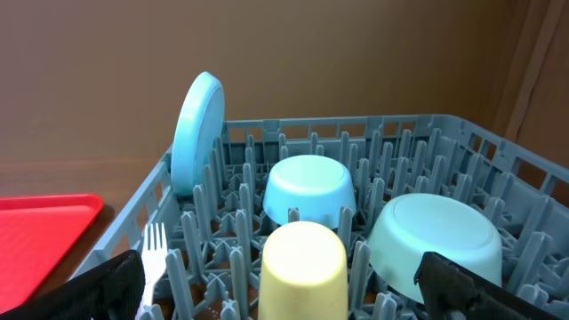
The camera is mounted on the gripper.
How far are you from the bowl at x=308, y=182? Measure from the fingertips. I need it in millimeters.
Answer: Looks like 232 mm.
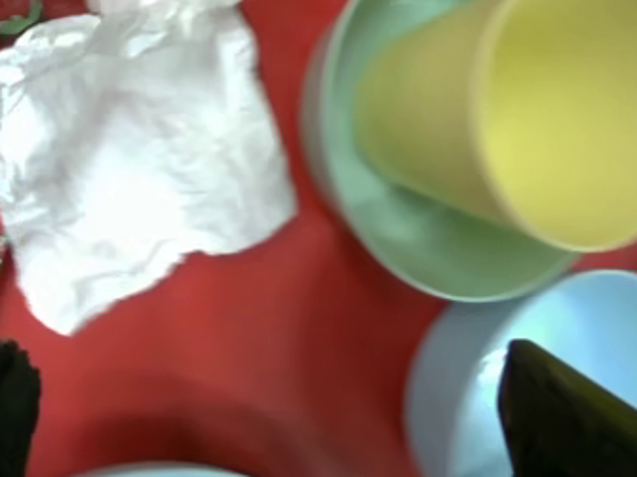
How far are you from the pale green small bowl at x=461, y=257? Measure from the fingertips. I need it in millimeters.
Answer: Looks like 138 mm.
